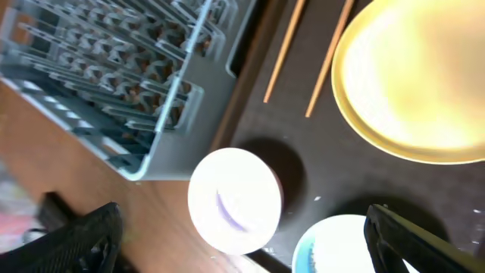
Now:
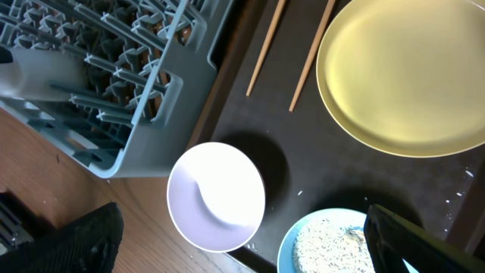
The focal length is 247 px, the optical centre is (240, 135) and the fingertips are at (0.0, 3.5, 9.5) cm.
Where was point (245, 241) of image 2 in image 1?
[262, 244]
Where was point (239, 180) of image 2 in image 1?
[256, 184]
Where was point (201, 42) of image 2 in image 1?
[220, 53]
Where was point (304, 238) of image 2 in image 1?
[320, 243]
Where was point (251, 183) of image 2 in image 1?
[267, 188]
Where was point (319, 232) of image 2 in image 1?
[335, 237]
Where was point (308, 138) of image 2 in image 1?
[326, 144]
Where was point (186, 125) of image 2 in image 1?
[207, 131]
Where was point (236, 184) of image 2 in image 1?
[254, 189]
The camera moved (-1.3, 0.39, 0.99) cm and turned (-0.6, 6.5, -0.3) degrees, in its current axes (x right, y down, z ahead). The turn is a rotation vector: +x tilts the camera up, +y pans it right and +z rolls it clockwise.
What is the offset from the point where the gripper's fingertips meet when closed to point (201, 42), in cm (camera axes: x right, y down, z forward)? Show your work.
Same point in image 1: (220, 53)
Lens distortion: small
Corrected for the turn = (220, 53) rotated by (0.6, -6.5, 0.3) degrees = (192, 49)
Disparity in x = 192 - 201 = -9 px, too small to triangulate
Depth ~ 28.3 cm
Right of the camera = (x - centre x) * depth / focal length = (201 - 240) * 28.3 / 247 = -4.5 cm
Down from the camera = (y - centre y) * depth / focal length = (42 - 135) * 28.3 / 247 = -10.7 cm
Offset = (right, down, depth) - fingertips = (-4.5, -10.7, 28.3) - (0.0, 3.5, 9.5) = (-4.5, -14.2, 18.8) cm
Is that point where the fingertips would close? no
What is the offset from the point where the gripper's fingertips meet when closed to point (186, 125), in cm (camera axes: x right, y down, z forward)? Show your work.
Same point in image 1: (207, 131)
Lens distortion: small
Corrected for the turn = (207, 131) rotated by (0.6, -6.5, 0.3) degrees = (178, 128)
Disparity in x = 178 - 186 = -8 px, too small to triangulate
Depth ~ 31.8 cm
Right of the camera = (x - centre x) * depth / focal length = (186 - 240) * 31.8 / 247 = -7.0 cm
Down from the camera = (y - centre y) * depth / focal length = (125 - 135) * 31.8 / 247 = -1.3 cm
Offset = (right, down, depth) - fingertips = (-7.0, -1.3, 31.8) - (0.0, 3.5, 9.5) = (-7.0, -4.8, 22.3) cm
Is that point where the fingertips would close? no
